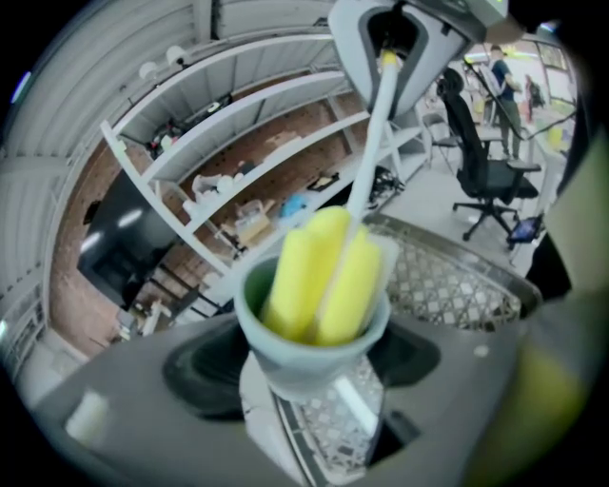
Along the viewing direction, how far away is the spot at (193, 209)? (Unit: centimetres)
70.7 centimetres
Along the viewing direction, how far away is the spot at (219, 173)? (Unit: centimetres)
118.0 centimetres
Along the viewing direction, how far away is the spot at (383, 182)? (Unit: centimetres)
138.8 centimetres
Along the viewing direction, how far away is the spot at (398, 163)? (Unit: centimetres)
129.9 centimetres
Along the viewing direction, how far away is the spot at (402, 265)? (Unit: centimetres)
35.6 centimetres
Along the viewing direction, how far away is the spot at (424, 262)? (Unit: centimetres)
32.3 centimetres
